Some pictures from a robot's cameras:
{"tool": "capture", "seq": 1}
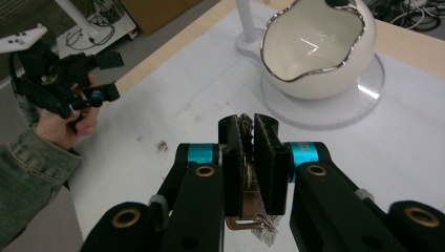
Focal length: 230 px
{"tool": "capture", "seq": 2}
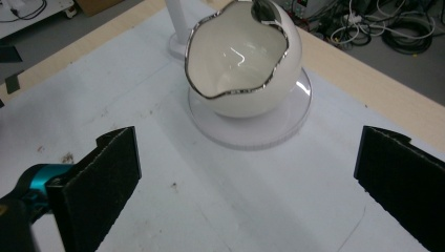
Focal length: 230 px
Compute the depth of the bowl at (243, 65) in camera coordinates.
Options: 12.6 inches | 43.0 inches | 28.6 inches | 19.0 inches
12.6 inches
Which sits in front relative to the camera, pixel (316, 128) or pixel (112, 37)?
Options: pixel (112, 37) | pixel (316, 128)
pixel (316, 128)
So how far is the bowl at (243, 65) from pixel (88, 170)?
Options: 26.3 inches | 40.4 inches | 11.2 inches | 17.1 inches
11.2 inches
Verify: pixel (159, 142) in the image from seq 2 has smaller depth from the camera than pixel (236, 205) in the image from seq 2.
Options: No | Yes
No
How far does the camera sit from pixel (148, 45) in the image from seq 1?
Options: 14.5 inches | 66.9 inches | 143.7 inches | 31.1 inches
66.9 inches
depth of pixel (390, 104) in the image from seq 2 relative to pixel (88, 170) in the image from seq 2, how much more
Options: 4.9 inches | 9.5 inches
9.5 inches
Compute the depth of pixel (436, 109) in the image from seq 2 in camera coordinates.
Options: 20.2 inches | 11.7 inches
11.7 inches
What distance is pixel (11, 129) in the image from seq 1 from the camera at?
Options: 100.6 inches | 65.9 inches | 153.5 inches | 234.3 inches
65.9 inches
